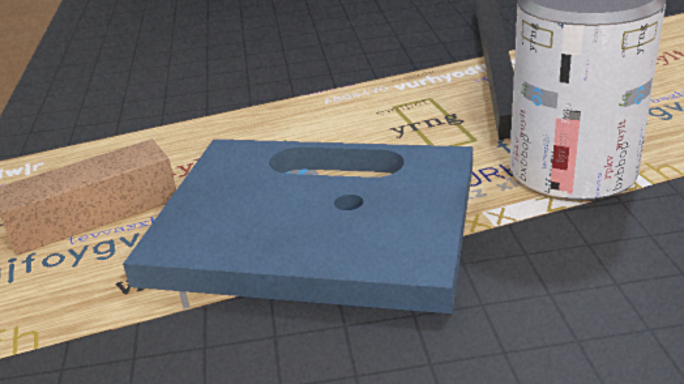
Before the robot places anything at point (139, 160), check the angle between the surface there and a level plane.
approx. 2 deg
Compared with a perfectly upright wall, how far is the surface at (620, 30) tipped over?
approx. 0 deg
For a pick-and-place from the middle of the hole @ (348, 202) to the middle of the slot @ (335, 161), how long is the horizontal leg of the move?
approx. 0.048 meters
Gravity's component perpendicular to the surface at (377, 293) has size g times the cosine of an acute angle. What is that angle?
approx. 90 deg
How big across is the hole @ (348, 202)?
approx. 0.017 meters
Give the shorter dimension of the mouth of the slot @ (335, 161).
approx. 0.033 meters
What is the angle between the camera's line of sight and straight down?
approx. 58 deg
